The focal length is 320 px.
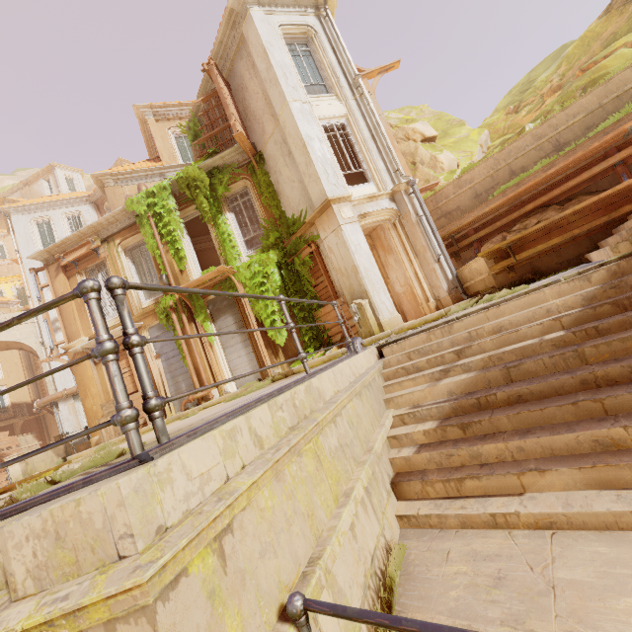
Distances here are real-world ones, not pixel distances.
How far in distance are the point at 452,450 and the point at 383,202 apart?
916 centimetres

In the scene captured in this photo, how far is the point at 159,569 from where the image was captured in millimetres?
1182

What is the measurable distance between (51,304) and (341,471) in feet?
8.10

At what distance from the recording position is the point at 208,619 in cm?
129

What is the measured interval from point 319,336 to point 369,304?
2706 millimetres

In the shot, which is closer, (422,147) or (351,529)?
(351,529)

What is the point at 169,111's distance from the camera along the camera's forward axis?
18516 millimetres

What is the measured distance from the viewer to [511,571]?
8.13 ft

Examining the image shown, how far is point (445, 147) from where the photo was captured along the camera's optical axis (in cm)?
1995

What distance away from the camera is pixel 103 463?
2.91 metres

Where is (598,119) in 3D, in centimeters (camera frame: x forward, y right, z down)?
(957, 857, -594)

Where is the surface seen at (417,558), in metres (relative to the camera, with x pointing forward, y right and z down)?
(2.99, 0.96, 2.30)

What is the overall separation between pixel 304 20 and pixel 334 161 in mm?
6121

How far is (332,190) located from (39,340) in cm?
2686

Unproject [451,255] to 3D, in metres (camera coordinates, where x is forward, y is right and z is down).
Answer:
(12.31, 5.29, -2.37)

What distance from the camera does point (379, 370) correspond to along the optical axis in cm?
565

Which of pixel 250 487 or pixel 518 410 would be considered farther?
pixel 518 410

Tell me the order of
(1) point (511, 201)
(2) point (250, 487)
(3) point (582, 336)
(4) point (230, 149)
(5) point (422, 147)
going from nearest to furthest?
(2) point (250, 487) → (3) point (582, 336) → (1) point (511, 201) → (4) point (230, 149) → (5) point (422, 147)

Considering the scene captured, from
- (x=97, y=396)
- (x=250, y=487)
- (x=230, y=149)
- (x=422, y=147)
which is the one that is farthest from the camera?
(x=422, y=147)

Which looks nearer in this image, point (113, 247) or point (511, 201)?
point (511, 201)

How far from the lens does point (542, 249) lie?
7.63 meters

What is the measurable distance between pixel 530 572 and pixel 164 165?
812 inches

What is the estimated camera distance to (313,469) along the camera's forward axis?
2.44 metres
